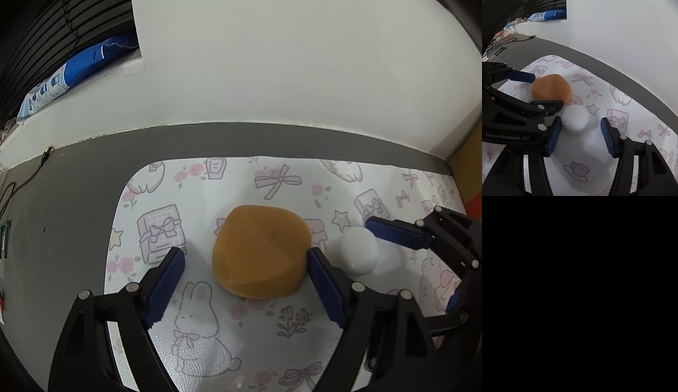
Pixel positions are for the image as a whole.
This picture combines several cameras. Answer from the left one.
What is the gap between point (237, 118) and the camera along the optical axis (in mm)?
183

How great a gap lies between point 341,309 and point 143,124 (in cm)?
23.6

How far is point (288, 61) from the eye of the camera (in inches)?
4.88

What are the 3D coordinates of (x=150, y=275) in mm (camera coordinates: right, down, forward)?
(-49, 39, 80)

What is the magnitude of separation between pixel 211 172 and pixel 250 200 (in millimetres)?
42

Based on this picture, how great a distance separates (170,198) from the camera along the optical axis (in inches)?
5.50

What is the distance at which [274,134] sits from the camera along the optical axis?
0.178 m

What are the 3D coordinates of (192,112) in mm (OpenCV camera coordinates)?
(-55, -90, 172)

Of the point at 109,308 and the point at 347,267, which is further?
the point at 347,267

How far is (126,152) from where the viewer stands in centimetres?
16.2

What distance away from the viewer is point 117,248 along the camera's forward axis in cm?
11.6

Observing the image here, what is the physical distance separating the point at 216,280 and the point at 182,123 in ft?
0.532

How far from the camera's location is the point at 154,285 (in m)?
0.073

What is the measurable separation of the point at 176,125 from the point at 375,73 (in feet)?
0.719

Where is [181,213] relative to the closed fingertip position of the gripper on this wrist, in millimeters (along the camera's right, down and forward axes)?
(-48, -24, 3)

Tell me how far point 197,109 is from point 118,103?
9.0 cm

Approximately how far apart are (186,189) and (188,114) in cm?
8.7

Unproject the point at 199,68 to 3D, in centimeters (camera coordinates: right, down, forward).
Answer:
(-4.0, -11.4, 12.8)

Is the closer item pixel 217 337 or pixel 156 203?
pixel 217 337

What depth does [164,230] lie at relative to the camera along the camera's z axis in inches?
4.99

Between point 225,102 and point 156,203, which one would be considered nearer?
point 156,203

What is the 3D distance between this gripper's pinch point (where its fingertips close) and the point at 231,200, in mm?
37

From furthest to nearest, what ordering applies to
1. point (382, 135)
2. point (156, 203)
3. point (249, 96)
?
1. point (382, 135)
2. point (249, 96)
3. point (156, 203)

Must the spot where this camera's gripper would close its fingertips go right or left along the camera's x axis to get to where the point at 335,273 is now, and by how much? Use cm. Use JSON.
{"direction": "right", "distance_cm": 4.7}

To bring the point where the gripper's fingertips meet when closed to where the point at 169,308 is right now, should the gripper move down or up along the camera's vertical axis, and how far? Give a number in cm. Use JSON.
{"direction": "down", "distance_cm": 3.8}

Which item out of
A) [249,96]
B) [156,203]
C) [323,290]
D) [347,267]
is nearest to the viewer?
[323,290]

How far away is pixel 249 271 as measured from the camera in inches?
3.92
